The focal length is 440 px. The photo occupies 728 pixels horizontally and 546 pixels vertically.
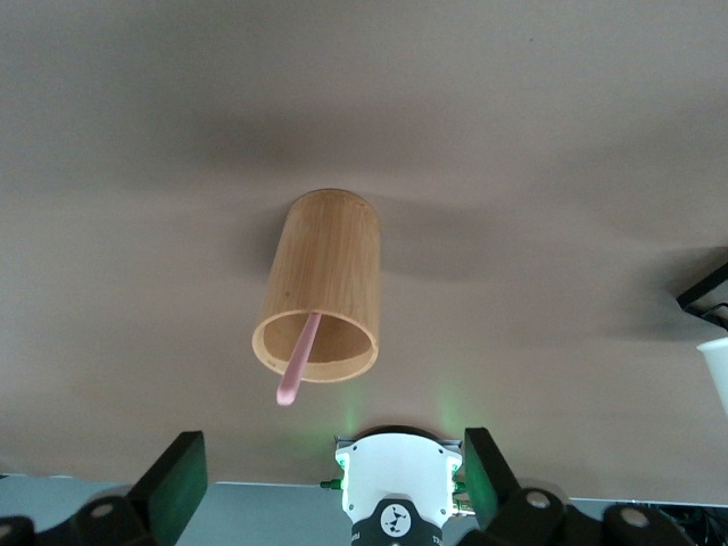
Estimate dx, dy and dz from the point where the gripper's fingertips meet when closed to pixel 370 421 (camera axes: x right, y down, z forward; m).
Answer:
(0.016, 0.147, 0.456)

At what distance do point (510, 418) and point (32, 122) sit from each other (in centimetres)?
59.4

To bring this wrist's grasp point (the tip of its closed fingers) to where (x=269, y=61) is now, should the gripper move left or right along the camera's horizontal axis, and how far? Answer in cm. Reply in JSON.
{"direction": "left", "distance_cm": 5.2}

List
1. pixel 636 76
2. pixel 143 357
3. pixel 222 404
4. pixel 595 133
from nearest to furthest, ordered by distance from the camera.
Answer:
1. pixel 636 76
2. pixel 595 133
3. pixel 143 357
4. pixel 222 404

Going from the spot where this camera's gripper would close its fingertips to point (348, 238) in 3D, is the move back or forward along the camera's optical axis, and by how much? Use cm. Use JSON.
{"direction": "forward", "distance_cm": 15.2}

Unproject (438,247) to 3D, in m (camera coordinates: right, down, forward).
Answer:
(0.062, -0.024, 0.384)

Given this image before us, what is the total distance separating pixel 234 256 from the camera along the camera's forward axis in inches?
15.96

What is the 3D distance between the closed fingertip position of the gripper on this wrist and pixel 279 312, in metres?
0.122

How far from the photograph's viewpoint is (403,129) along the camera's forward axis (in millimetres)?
309

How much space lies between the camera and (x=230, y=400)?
60.0 centimetres

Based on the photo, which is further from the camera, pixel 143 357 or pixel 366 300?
pixel 143 357

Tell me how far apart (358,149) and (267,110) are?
0.069m

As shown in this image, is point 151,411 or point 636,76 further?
point 151,411

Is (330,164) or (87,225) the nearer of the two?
(330,164)

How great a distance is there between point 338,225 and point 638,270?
0.890 ft

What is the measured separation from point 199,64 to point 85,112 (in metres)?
0.098

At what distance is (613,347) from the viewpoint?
46.6 centimetres

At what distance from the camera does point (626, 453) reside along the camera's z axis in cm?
63.7

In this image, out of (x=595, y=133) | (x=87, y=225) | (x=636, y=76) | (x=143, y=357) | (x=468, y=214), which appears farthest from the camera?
(x=143, y=357)

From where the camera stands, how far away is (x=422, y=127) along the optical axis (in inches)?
12.09

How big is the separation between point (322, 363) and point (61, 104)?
0.262 m

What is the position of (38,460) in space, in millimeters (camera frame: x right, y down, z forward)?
(-610, 344, 809)

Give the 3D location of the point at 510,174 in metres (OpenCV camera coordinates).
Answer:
(0.107, -0.075, 0.328)

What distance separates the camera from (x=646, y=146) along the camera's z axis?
12.02 inches

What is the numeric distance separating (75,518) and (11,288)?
46.7 centimetres

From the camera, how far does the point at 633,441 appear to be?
0.611 metres

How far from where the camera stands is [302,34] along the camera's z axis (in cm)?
26.8
